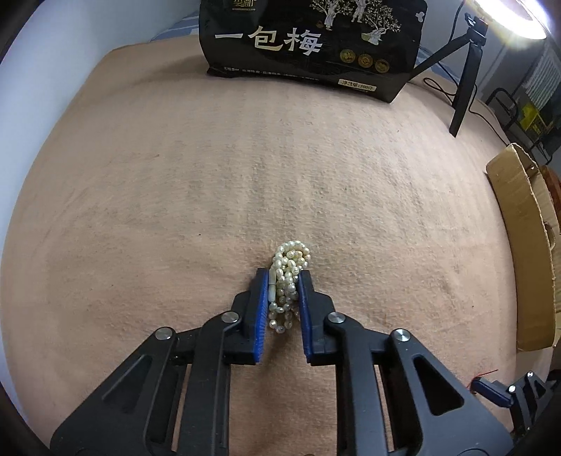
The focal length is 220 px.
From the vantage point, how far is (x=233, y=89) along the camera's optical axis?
188 millimetres

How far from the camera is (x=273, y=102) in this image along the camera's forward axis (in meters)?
0.183

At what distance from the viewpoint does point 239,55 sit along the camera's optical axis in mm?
178

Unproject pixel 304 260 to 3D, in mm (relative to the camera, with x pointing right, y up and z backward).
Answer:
(13, -22, -123)

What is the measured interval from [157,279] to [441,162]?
274mm

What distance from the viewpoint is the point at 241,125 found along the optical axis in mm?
166

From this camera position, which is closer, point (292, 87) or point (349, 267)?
point (349, 267)

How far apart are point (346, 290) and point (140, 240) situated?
134 mm

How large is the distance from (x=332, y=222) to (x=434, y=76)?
501 millimetres

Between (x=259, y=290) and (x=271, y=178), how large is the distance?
0.079 metres

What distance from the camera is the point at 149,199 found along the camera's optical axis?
0.130 m

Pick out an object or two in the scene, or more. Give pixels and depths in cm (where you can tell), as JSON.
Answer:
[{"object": "black snack bag", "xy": [312, 46], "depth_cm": 16.7}, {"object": "pearl necklace", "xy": [288, 277]}, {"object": "black tripod", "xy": [466, 81]}]

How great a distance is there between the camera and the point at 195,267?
117 mm

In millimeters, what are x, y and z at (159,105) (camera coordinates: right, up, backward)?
(-124, 118, -171)

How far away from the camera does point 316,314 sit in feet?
0.270

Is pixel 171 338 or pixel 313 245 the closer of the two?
pixel 171 338

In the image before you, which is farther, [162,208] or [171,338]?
[162,208]

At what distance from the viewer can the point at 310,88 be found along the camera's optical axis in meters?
0.201
